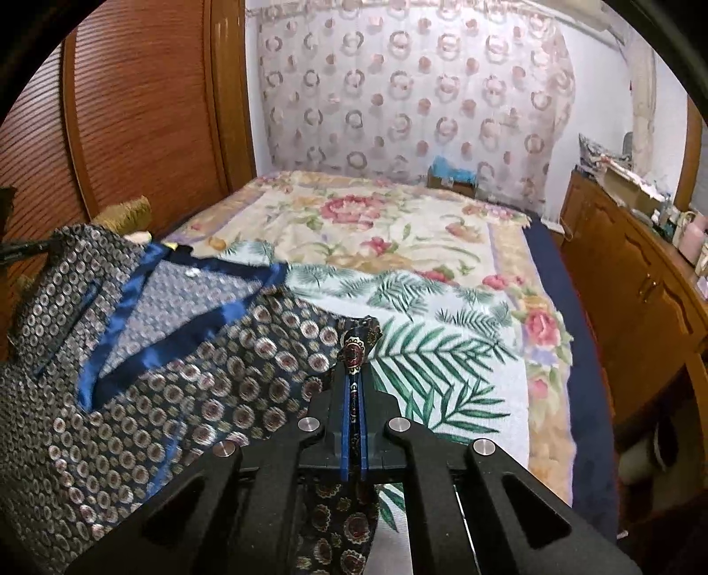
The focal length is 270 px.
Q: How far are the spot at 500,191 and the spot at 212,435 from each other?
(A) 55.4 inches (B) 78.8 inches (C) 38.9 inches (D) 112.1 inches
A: B
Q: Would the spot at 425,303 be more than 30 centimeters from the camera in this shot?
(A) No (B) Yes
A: B
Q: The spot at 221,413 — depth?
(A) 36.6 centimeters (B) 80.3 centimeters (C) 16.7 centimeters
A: C
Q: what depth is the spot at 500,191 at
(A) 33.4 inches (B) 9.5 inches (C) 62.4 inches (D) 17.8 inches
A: C
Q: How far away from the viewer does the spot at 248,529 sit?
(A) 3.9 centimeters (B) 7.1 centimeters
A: A
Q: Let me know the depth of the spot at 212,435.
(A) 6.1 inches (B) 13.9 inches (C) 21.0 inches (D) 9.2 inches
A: A
